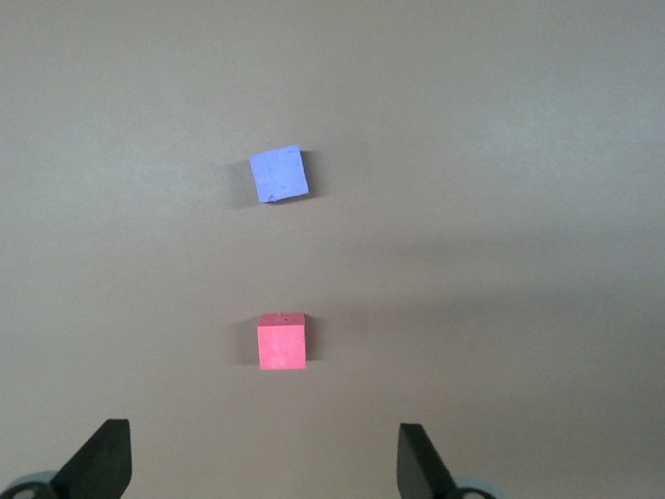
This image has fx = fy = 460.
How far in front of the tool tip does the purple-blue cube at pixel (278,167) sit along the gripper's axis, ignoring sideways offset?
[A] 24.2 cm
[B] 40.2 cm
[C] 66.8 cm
B
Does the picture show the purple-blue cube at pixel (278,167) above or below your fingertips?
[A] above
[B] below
A
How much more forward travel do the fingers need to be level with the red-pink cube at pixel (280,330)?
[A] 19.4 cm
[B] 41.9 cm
B
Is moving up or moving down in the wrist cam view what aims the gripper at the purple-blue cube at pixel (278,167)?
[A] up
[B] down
A
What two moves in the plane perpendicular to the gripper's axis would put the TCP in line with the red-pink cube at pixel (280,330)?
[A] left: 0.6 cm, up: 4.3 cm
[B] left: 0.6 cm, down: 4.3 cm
B
